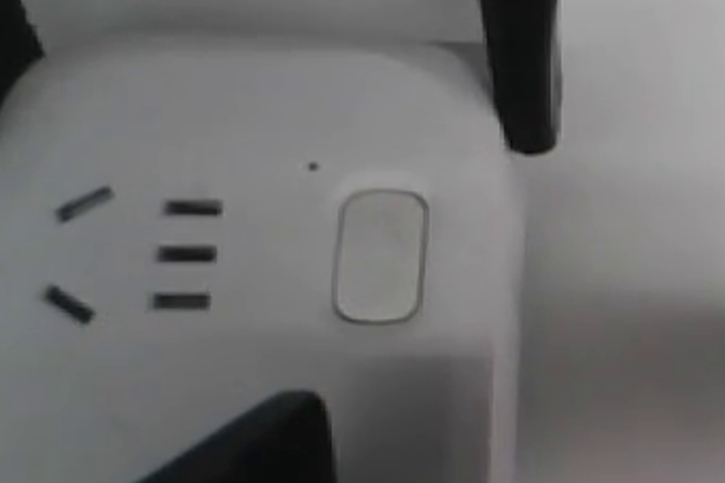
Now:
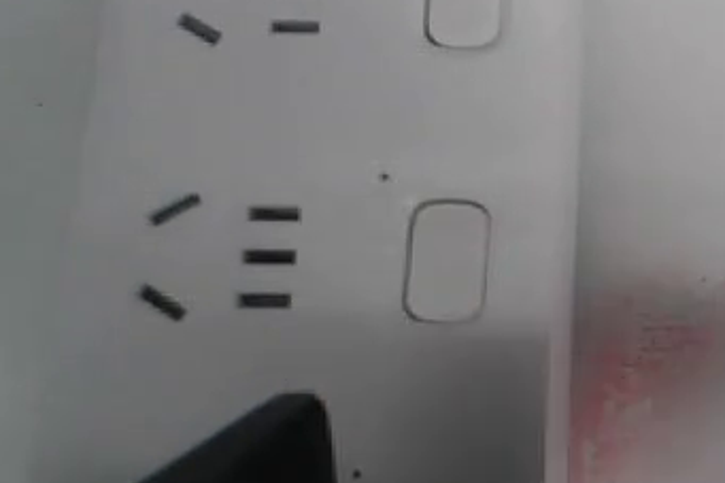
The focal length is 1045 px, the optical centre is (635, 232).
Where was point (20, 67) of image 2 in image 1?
out of view
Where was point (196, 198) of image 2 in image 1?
out of view
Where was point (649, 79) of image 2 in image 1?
out of view
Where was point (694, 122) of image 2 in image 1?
out of view
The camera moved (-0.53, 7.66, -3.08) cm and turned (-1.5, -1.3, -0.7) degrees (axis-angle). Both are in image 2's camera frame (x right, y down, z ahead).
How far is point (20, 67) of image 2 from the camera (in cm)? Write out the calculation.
In image 1: out of view, so can't triangulate
Depth ≈ 19.1 cm
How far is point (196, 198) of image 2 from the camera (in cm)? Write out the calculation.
In image 1: out of view, so can't triangulate
Depth ≈ 15.3 cm
